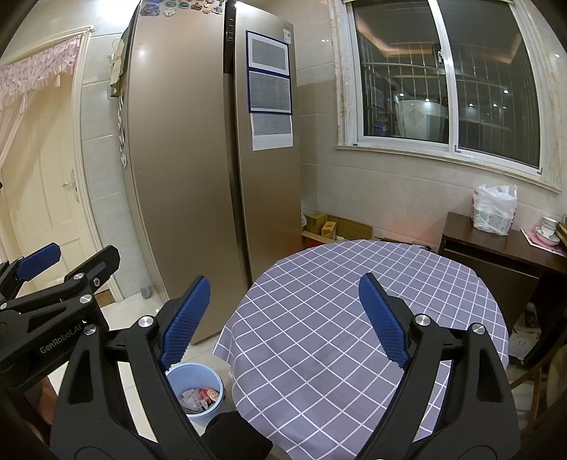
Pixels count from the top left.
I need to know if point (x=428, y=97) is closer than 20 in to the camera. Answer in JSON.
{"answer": false}
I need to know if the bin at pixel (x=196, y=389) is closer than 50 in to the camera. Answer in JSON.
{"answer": true}
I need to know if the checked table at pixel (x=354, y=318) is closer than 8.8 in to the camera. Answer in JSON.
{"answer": false}
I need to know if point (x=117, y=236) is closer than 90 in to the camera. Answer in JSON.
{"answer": true}
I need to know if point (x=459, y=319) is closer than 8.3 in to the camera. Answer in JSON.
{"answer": false}
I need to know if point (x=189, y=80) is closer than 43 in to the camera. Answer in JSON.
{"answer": true}
